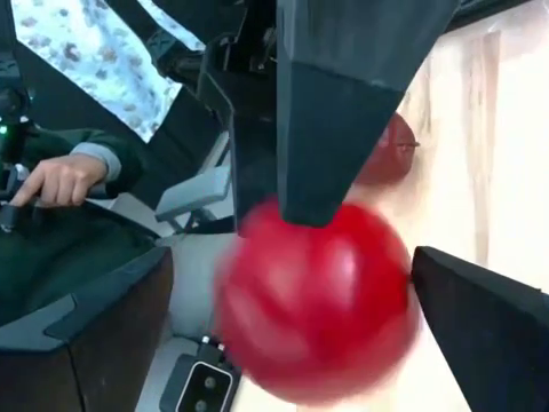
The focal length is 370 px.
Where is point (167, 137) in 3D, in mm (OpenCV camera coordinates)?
(-619, -394, 2147)

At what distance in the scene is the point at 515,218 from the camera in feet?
0.847

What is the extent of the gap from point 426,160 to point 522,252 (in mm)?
120

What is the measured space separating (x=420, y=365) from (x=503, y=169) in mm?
158

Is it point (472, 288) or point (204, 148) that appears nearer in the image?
point (472, 288)

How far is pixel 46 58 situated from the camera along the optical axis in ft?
5.886

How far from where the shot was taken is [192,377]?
0.961 feet

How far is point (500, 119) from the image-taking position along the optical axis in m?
0.311

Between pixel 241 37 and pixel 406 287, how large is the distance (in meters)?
0.122

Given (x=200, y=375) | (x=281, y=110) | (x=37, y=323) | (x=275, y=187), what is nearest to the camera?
(x=37, y=323)

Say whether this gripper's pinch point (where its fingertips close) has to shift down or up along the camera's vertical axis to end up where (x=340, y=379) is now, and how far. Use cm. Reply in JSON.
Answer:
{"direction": "down", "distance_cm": 3.0}

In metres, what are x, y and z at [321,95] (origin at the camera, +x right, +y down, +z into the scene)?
(0.010, -0.024, 0.083)

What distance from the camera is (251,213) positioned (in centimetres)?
14.6

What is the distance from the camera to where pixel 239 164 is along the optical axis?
0.150 meters

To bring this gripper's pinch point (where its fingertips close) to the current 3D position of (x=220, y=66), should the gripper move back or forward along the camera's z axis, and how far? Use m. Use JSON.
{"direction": "forward", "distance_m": 0.063}

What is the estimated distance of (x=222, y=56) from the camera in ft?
0.567

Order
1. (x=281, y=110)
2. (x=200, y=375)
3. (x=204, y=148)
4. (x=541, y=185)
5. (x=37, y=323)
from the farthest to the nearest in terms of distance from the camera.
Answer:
(x=204, y=148) > (x=200, y=375) > (x=541, y=185) > (x=281, y=110) > (x=37, y=323)

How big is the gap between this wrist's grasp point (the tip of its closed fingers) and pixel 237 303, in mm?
24

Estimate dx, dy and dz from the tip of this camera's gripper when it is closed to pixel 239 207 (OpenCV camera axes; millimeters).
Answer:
(-22, -17, 36)

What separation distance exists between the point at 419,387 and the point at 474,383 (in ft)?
0.574

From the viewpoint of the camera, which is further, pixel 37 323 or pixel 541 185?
pixel 541 185

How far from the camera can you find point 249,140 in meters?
0.154

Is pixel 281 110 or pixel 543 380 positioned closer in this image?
pixel 543 380

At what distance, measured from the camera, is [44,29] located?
178.1 centimetres

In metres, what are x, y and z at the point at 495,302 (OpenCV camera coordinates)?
(0.044, 0.019, 0.075)

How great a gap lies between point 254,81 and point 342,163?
0.092 meters

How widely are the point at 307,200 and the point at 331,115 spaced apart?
0.020 metres
